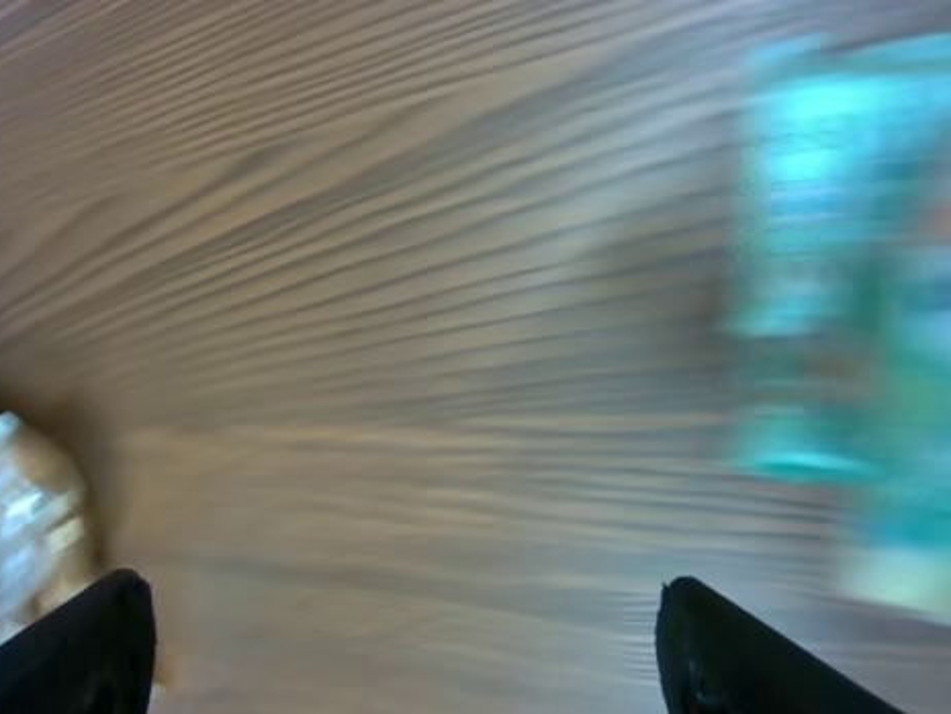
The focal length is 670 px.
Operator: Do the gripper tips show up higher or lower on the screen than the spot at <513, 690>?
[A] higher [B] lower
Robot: A
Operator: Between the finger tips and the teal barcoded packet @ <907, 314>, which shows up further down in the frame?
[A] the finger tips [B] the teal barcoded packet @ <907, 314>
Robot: A
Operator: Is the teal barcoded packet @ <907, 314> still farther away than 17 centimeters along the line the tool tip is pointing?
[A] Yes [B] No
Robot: B
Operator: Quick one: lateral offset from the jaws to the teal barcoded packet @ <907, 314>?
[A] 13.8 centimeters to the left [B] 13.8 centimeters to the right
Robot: B
